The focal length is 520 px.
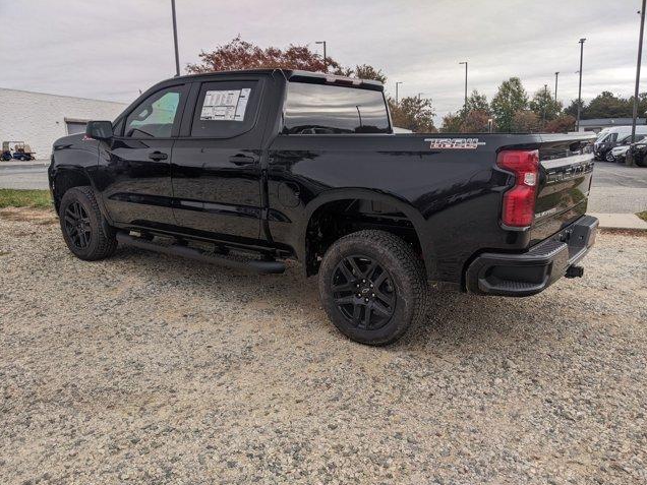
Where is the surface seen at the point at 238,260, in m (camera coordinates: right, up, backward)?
(-0.71, -0.15, -4.32)

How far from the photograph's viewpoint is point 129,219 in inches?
204

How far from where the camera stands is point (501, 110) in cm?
7627

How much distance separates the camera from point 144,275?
5367 millimetres

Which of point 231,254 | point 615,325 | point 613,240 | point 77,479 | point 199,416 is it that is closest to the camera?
point 77,479

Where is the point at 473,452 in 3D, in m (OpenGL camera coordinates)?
(0.71, -1.00, -2.48)

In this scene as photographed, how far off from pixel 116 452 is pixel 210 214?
229cm

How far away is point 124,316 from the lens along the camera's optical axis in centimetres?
423

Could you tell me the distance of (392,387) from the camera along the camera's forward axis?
309cm

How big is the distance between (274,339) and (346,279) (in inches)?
27.5

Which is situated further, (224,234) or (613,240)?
(613,240)

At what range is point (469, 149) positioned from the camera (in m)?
3.01

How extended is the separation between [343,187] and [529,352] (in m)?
1.71

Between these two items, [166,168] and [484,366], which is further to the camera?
[166,168]

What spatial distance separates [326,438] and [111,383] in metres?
1.41

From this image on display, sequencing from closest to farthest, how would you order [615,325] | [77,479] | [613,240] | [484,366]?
[77,479] → [484,366] → [615,325] → [613,240]

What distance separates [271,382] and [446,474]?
3.99ft

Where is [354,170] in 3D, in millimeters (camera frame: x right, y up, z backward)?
(205, 478, -3450)

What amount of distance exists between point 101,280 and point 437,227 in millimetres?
3560

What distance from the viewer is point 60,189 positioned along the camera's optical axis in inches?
234

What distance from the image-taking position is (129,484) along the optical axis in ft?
7.46

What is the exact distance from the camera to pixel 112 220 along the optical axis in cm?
539

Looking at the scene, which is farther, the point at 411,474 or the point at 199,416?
the point at 199,416
